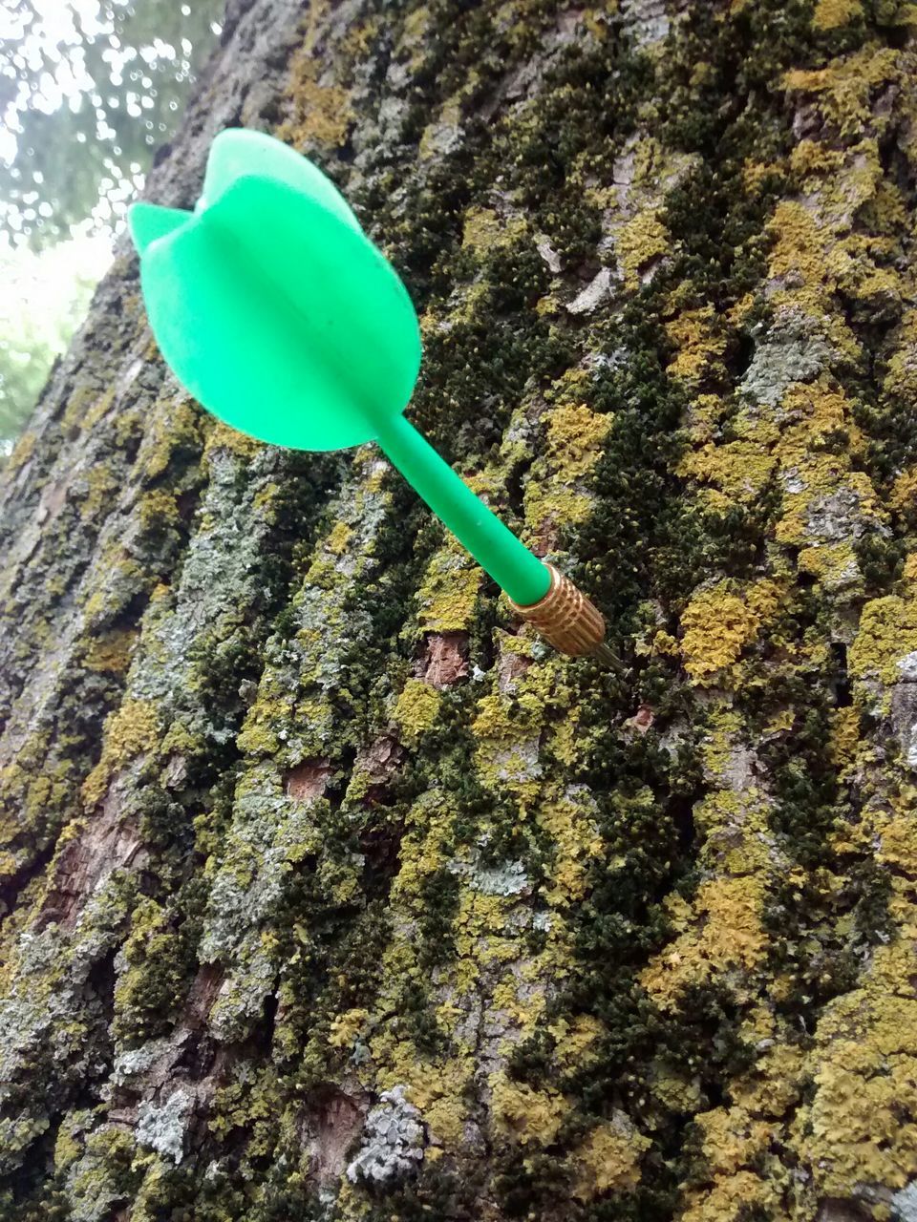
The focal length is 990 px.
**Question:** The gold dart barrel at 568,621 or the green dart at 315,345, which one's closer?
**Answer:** The green dart.

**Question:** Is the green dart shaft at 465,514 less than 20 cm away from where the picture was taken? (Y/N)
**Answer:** Y.

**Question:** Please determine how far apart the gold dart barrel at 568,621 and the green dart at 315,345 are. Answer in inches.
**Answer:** About 2.4 in.

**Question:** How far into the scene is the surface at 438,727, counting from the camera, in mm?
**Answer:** About 196 mm.

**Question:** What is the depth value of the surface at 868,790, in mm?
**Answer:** About 162 mm.

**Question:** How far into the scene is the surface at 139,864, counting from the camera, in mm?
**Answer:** About 214 mm.

